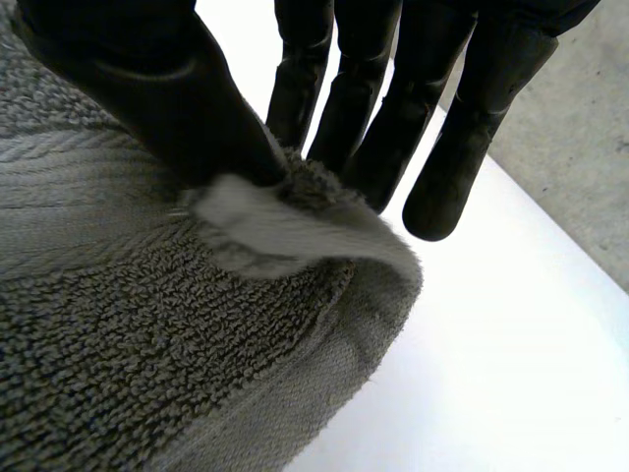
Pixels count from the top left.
- Please verify whether the lens is less than 700 mm from pixel 505,260. Return a boolean.
= True
- I need to know: is pixel 425,450 nearer the camera than pixel 594,32 is? Return a boolean.
= True
- Is pixel 509,264 more than 100 mm from where the picture was taken? Return a boolean.
= True
- Is pixel 462,454 or is pixel 595,60 the farther one from the camera?
= pixel 595,60
- Pixel 627,302 closer than 970 mm to the lens? Return a boolean.
= True
